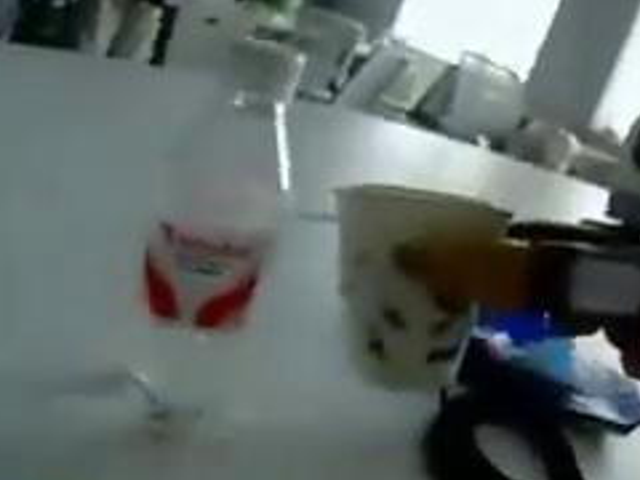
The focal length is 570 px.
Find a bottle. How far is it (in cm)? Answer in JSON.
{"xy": [222, 214], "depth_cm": 20.3}
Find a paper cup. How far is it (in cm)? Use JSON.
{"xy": [406, 334], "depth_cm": 22.9}
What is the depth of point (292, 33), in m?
3.032
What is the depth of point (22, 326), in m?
0.265
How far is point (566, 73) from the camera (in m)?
2.889
